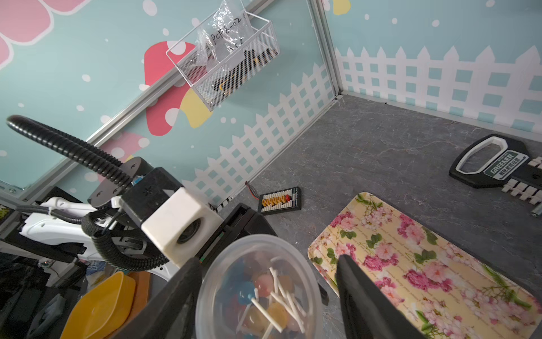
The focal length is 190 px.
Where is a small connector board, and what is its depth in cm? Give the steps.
Position in the image: (279, 201)
Edge pixels: (277, 191), (281, 212)
Size in the image = √((281 - 277)² + (212 - 191)²) = 21 px
Physical size ≈ 6.8 cm
Distance = focal length · physical size / size in the image = 190 · 6.8 / 21 = 61.5 cm
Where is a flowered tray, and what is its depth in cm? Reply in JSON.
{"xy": [458, 300], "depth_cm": 30.9}
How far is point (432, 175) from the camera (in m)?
0.442
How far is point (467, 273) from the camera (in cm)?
32.2
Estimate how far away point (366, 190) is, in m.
0.499
